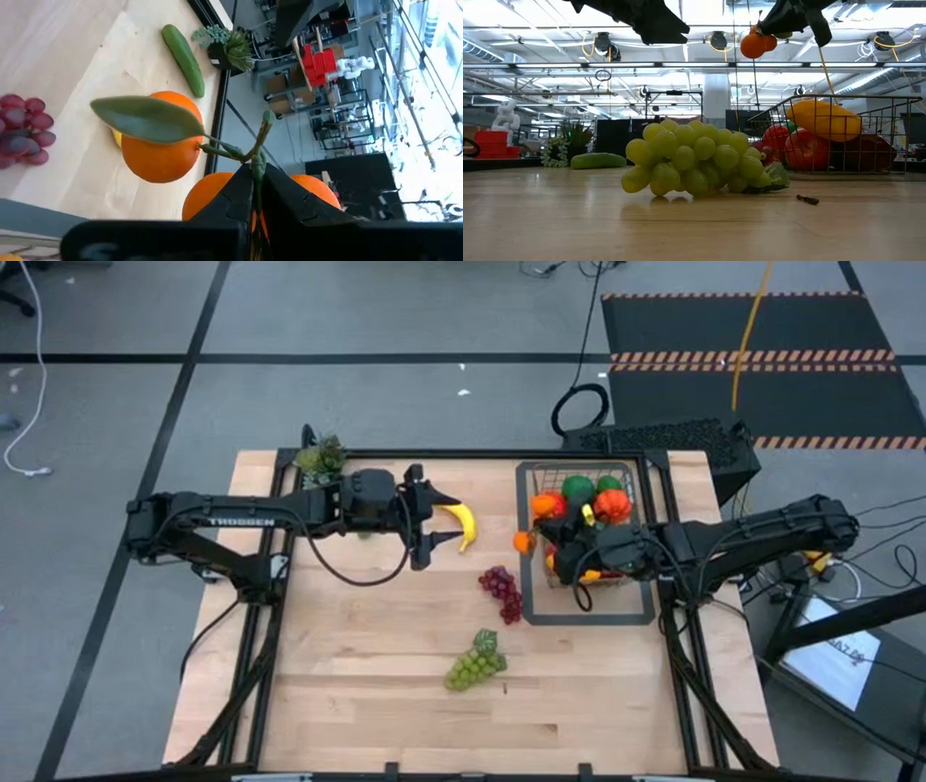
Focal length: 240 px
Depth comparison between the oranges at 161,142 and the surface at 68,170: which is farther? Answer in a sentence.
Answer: I think the surface at 68,170.
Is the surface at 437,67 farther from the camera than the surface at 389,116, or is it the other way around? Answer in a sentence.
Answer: I think the surface at 389,116.
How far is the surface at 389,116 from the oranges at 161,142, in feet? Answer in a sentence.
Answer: They're about 18.1 ft apart.
